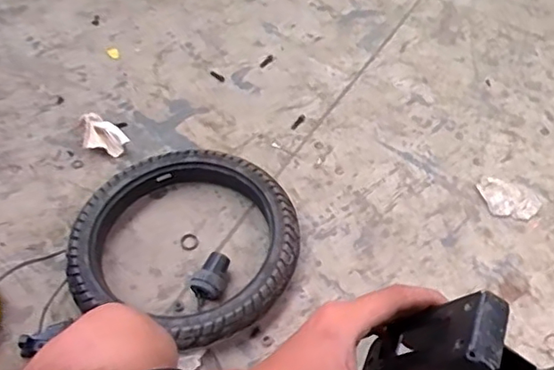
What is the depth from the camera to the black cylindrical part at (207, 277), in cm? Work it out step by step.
Edges: (213, 252), (213, 301)
Actual size across the line of sight ≈ 8.1 cm
Size in pixels = 301 - 252 = 49 px
Focal length ≈ 570 px
Depth = focal length * actual size / size in pixels = 570 * 8.1 / 49 = 94.2 cm
